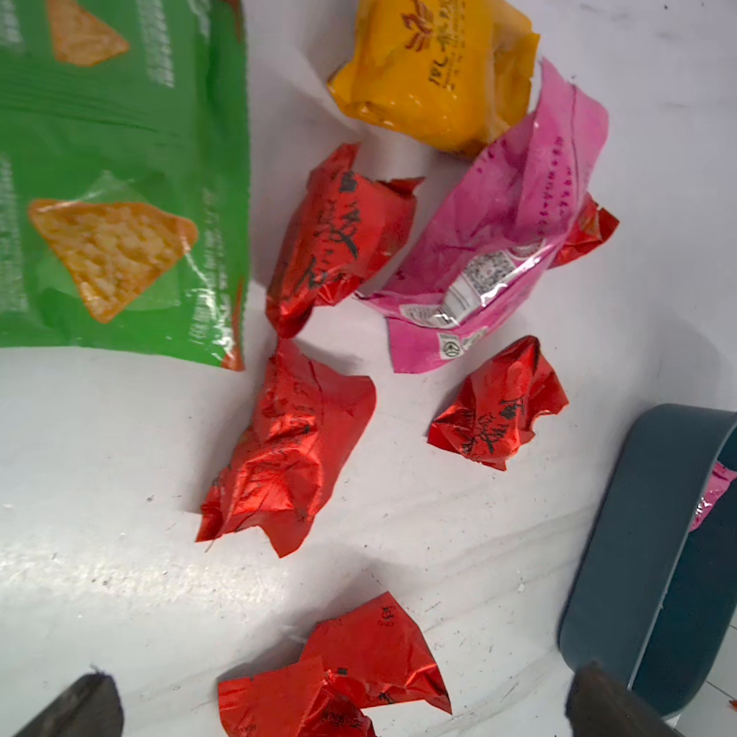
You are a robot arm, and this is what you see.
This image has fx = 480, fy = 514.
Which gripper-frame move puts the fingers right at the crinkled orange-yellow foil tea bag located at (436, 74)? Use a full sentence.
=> Along the gripper's own axes, the crinkled orange-yellow foil tea bag located at (436, 74) is offset from the fingertips by 4.4 cm right, 11.4 cm up and 15.4 cm forward.
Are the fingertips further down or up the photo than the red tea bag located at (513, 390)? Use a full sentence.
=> In the photo, the fingertips appear further down.
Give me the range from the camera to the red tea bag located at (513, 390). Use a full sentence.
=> The red tea bag located at (513, 390) sits 23.9 cm from the camera.
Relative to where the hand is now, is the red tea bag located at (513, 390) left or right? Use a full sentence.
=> Measured against the claw, the red tea bag located at (513, 390) lies right.
